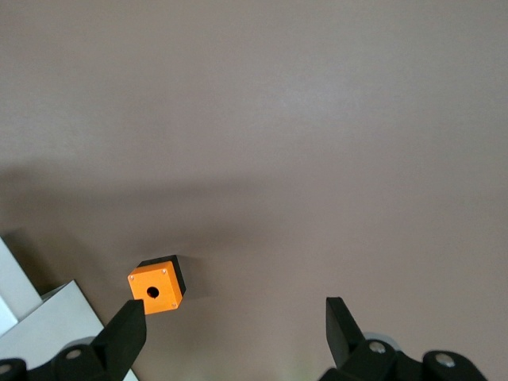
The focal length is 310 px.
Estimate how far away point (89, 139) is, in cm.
55.4
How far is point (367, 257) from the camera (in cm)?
58.5
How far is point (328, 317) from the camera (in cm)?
14.9
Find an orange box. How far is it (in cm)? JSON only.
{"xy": [155, 282], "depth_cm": 54.0}
